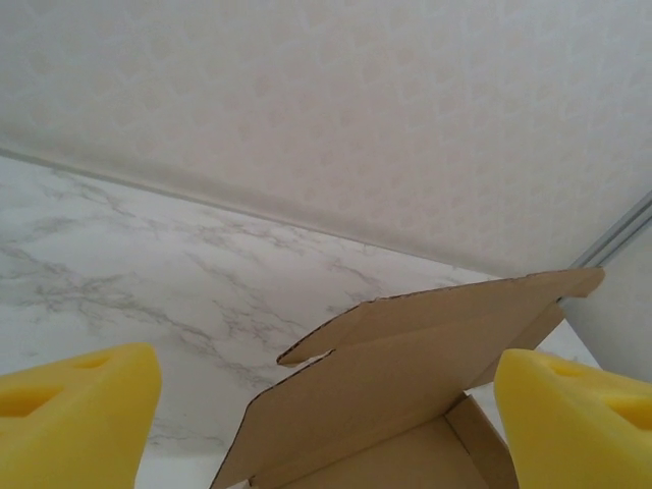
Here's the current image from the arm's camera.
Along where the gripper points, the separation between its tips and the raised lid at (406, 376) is 0.152 m.
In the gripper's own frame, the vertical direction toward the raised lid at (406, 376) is down.
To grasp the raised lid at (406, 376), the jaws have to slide right.
